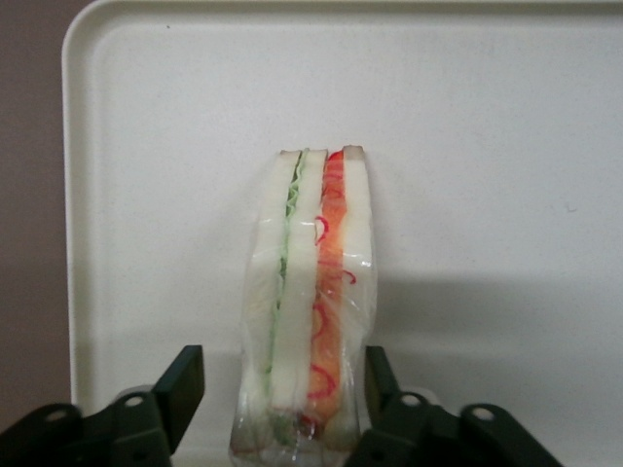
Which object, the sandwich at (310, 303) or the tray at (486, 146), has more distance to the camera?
the tray
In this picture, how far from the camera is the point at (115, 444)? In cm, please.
~8.8 cm
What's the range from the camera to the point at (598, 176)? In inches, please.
~8.1 in
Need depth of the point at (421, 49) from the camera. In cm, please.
~20.3 cm
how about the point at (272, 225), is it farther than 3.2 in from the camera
yes
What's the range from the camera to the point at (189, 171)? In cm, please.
~21.2 cm
